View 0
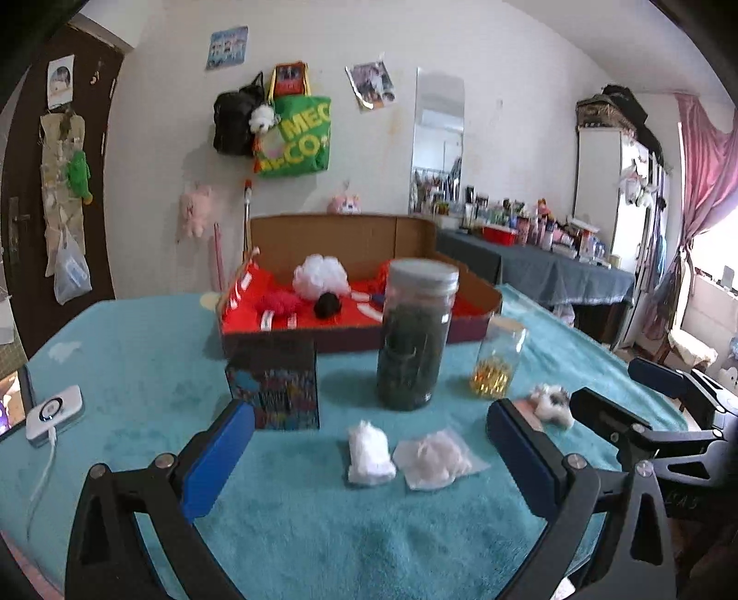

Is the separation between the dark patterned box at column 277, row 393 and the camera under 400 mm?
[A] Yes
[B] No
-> [A]
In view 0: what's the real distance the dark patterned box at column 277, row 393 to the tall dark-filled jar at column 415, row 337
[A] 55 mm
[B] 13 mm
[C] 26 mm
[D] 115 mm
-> [D]
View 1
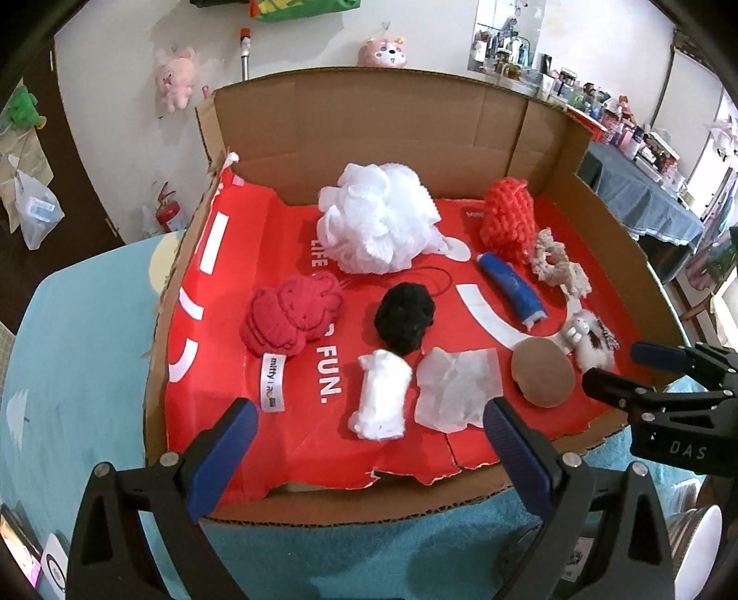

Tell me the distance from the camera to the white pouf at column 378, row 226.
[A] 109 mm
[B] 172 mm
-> [B]
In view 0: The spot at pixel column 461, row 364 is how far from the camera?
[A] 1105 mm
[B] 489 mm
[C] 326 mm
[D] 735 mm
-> [C]
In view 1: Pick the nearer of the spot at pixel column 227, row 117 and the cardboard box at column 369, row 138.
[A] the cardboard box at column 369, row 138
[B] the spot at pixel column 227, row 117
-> [B]
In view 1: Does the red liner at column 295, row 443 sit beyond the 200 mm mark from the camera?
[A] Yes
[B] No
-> [B]
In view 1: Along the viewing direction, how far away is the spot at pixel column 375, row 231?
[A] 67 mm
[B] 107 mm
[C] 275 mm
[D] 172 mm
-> [D]
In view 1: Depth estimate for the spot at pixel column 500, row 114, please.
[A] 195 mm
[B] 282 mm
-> [A]
